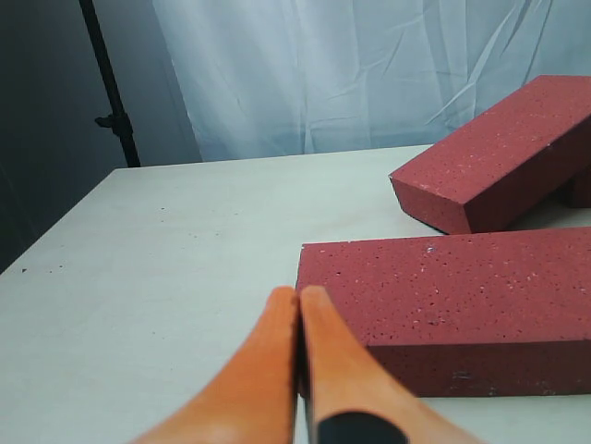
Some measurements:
- How much distance separates the camera from pixel (x=449, y=15), in mm?
- ~635mm
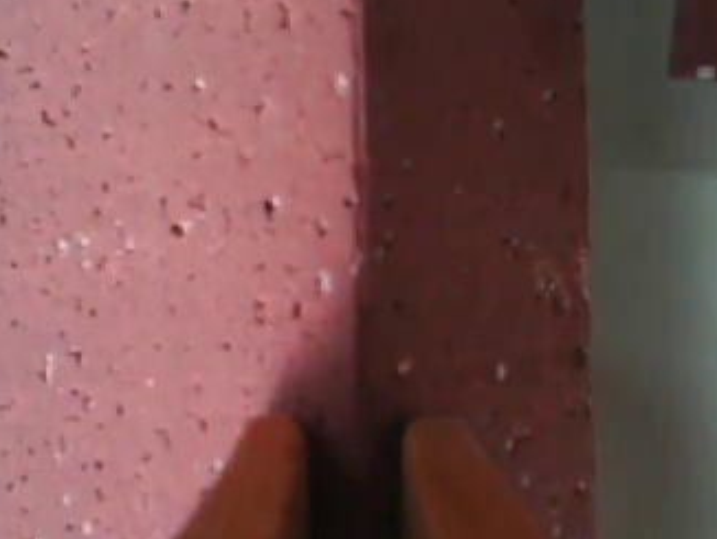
- How much distance separates the camera from pixel (x=82, y=34), in mm?
- ~138mm
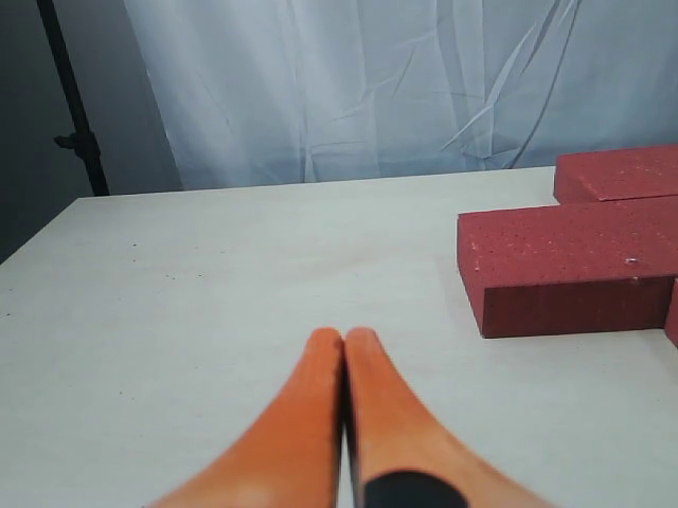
- How much distance separates the camera from pixel (x=143, y=115), in mm?
- ~760mm
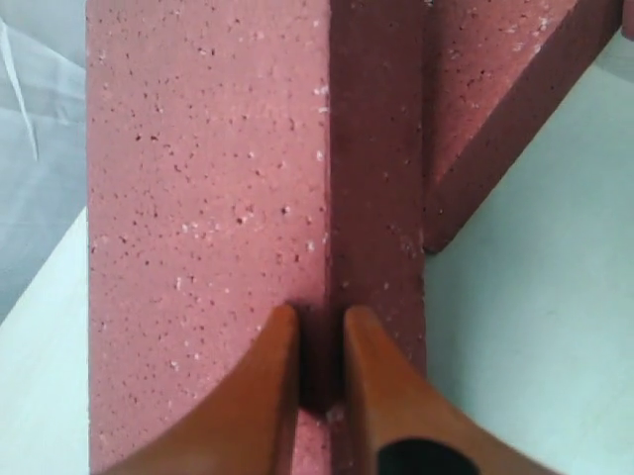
- How much distance separates the camera from pixel (x=142, y=317), in mm?
- ~154mm
